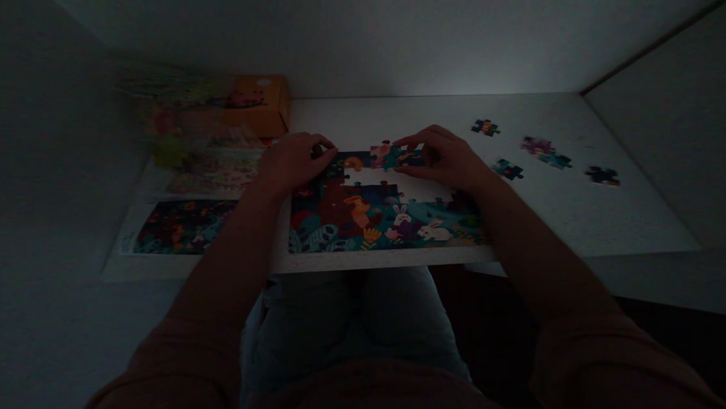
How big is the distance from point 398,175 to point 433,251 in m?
0.170

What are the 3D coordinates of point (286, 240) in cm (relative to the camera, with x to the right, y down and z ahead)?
(-11.6, 7.1, 29.4)

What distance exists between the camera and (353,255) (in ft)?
0.972

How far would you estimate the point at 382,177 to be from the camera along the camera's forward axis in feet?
1.127

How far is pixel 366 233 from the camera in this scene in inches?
12.14

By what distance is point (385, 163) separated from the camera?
31.3cm

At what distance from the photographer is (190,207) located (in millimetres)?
302

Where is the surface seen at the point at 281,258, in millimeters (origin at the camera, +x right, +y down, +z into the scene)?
(-120, 104, 288)

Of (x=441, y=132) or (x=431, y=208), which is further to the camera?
(x=431, y=208)

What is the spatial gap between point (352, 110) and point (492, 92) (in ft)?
1.024

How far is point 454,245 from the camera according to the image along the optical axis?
1.026ft

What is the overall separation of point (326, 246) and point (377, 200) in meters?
0.126

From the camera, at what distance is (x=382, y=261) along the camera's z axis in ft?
0.976

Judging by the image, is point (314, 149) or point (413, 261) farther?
point (314, 149)

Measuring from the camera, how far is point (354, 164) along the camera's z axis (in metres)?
0.350

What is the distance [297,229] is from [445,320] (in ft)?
1.326

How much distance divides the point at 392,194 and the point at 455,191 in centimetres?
10.7

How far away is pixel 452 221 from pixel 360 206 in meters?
0.148

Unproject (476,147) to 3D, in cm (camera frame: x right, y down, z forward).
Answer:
(21.6, -14.4, 38.2)

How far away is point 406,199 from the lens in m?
0.333

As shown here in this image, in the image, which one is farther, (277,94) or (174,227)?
(277,94)
